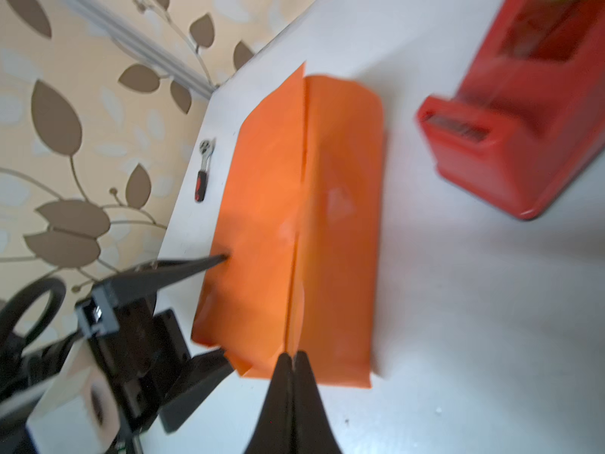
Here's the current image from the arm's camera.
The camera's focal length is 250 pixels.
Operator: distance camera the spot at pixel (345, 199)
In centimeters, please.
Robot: Its depth is about 17.4 cm.
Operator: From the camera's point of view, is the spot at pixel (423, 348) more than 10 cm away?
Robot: yep
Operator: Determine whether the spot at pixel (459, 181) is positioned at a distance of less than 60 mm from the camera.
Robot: nope
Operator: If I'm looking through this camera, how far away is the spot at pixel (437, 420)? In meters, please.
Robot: I'd estimate 0.144 m.
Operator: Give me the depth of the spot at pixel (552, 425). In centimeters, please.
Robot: The depth is 11.6 cm.
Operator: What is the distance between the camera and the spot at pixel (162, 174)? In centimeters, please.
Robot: About 70.2 cm from the camera.
